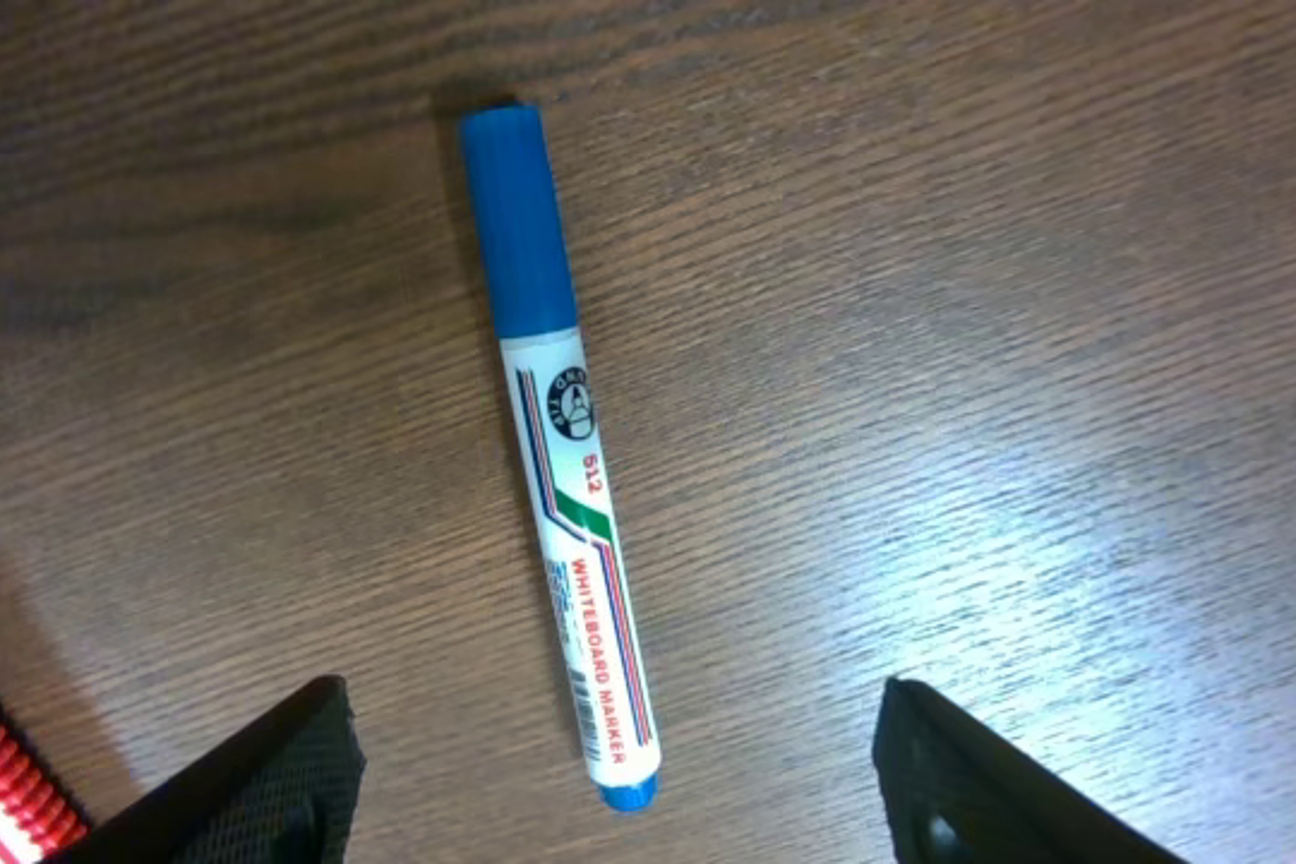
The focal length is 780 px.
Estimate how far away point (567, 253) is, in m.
0.15
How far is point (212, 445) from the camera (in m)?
0.15
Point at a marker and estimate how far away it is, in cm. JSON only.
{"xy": [510, 176], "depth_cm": 13.3}
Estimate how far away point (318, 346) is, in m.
0.15
